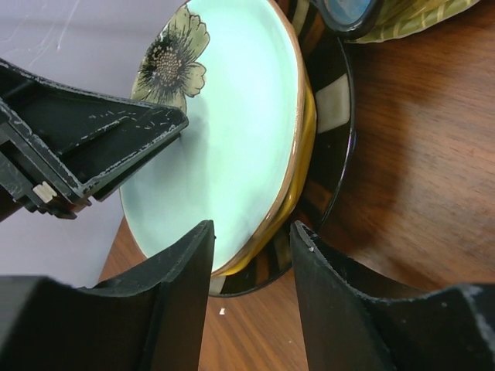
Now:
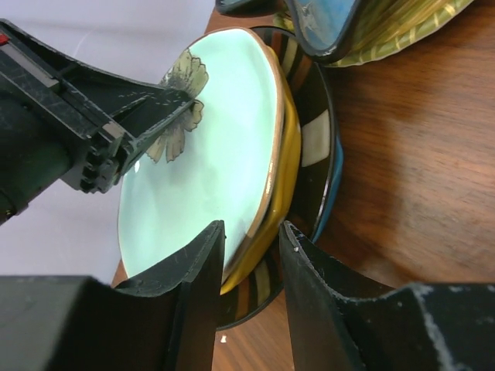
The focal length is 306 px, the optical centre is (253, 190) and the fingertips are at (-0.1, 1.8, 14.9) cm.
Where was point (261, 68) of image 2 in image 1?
[277, 37]
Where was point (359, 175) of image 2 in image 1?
[369, 158]
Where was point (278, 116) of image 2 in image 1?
[298, 94]
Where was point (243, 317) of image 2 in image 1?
[242, 291]
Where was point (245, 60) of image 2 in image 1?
[256, 25]
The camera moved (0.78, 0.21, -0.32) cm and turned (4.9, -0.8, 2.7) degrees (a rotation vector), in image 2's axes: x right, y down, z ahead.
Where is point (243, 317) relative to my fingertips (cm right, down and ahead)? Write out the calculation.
Same point in image 1: (242, 291)
Lens distortion: small
Without the rotation = (242, 291) rotated by (-4.9, 0.8, -2.7) degrees = (252, 321)
Parallax in x = 252 - 243 = 9 px, too small to triangulate
Depth by eye ~ 18.3 cm
Right of the camera = (x - centre x) * depth / focal length = (243 - 253) * 18.3 / 306 = -0.6 cm
Down from the camera = (y - centre y) * depth / focal length = (317 - 190) * 18.3 / 306 = 7.6 cm
From the fingertips = (right, down, depth) - fingertips = (-0.6, 7.6, 18.3) - (-0.1, 1.8, 14.9) = (-0.5, 5.8, 3.4) cm
If I closed now, would that point be between the fingertips? no
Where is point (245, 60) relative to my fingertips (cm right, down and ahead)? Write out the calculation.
Same point in image 1: (256, 25)
Lens distortion: small
Without the rotation = (256, 25) rotated by (-4.9, 0.8, -2.7) degrees = (253, 57)
Parallax in x = 253 - 245 = 8 px, too small to triangulate
Depth by eye ~ 17.2 cm
Right of the camera = (x - centre x) * depth / focal length = (245 - 253) * 17.2 / 306 = -0.4 cm
Down from the camera = (y - centre y) * depth / focal length = (60 - 190) * 17.2 / 306 = -7.3 cm
From the fingertips = (right, down, depth) - fingertips = (-0.4, -7.3, 17.2) - (-0.1, 1.8, 14.9) = (-0.3, -9.1, 2.3) cm
If I closed now, would that point be between the fingertips? no
